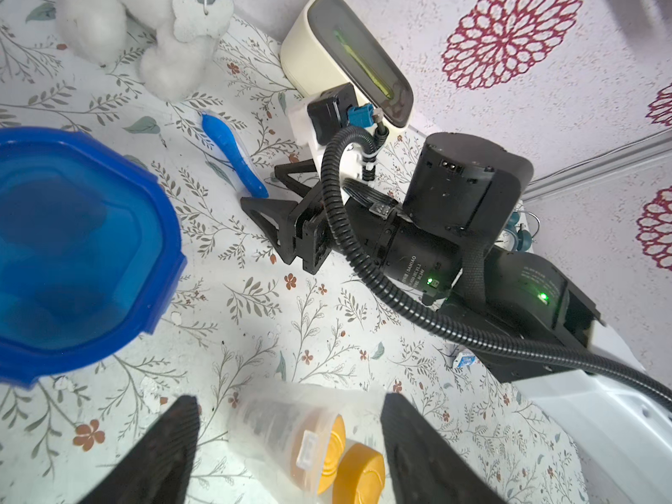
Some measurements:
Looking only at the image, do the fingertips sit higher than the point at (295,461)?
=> yes
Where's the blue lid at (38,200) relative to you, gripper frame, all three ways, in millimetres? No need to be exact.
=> 103 millimeters to the left / 54 millimeters up / 46 millimeters forward
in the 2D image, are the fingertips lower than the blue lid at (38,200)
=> yes
